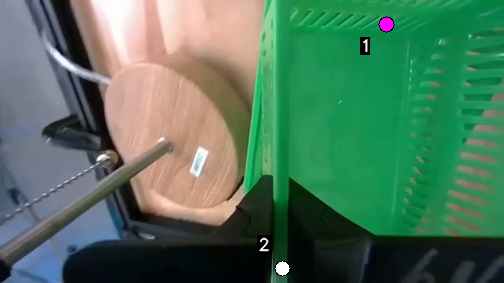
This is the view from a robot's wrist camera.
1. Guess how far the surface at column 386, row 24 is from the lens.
That's 15.6 centimeters.
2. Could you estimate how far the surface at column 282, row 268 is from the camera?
It's roughly 7.9 centimeters from the lens.
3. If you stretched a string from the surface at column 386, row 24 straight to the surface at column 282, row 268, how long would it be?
It comes to 15.4 centimeters.
